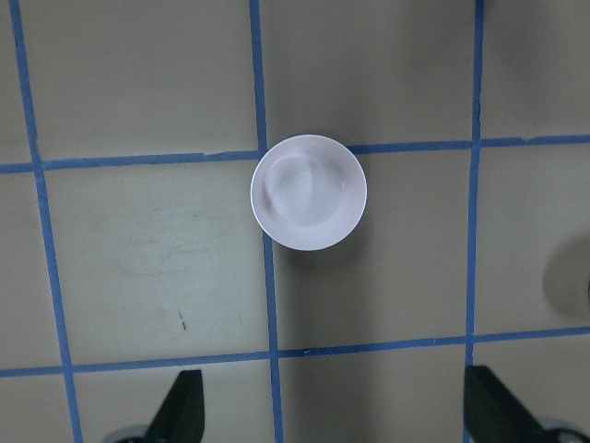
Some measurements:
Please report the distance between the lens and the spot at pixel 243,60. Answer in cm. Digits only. 45.1
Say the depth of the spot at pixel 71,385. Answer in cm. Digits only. 50.0
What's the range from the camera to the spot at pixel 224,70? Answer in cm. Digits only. 45.1
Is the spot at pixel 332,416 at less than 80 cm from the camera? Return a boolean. True
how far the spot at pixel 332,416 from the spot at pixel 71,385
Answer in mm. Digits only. 314
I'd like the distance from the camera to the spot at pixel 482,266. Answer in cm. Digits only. 50.9
